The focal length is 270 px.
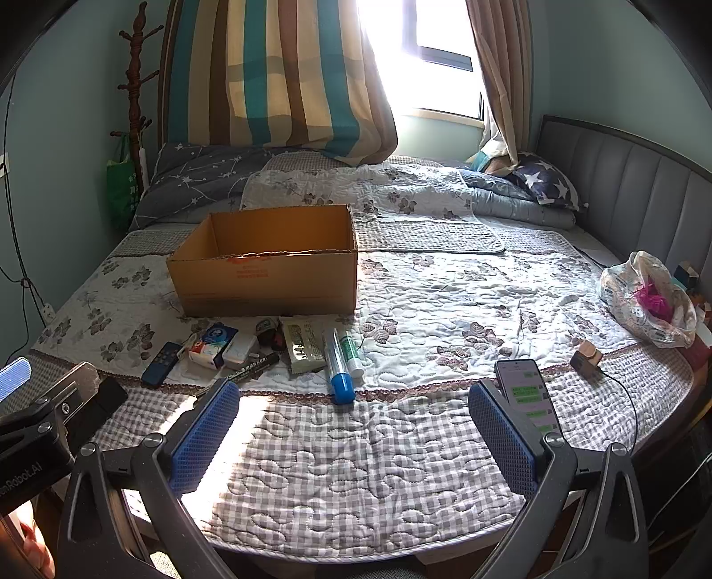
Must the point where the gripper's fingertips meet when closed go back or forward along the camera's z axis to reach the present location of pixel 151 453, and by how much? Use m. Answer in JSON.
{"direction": "back", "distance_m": 0.073}

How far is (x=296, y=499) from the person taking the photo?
0.741ft

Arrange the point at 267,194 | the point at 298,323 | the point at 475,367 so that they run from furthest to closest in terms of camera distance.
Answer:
the point at 267,194
the point at 298,323
the point at 475,367

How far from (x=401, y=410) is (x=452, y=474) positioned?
0.350 feet

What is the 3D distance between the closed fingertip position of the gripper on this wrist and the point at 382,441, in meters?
0.20

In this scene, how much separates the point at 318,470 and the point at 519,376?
1.024ft

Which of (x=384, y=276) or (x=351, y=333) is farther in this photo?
(x=384, y=276)

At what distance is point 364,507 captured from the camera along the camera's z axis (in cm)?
22.2

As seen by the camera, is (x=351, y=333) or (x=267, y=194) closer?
(x=351, y=333)

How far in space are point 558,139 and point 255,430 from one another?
179.7 cm

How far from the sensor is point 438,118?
3.912ft

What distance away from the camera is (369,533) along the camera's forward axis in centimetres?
19.7

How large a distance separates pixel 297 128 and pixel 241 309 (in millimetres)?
1063

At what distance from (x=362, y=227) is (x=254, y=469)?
0.68 meters

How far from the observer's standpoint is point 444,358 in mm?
396

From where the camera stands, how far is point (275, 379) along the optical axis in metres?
0.36

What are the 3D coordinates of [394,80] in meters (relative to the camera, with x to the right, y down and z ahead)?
(0.243, -1.256, 1.151)

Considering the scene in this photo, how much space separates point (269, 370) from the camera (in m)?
0.38

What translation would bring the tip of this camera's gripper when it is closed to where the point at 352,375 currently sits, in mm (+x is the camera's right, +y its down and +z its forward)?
(0, 60, 236)

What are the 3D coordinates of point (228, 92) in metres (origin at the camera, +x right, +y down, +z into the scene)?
(-0.620, -1.068, 0.971)

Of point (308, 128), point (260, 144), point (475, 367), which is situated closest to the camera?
point (475, 367)

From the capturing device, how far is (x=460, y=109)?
1.26 meters

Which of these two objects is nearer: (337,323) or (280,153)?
(337,323)

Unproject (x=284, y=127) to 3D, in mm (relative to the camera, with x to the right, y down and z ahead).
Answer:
(-332, -868, 1114)

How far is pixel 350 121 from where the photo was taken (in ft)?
3.45

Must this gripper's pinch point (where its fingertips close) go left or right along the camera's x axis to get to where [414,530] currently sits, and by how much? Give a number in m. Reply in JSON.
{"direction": "right", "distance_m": 0.060}

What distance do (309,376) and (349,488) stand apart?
17.1 cm
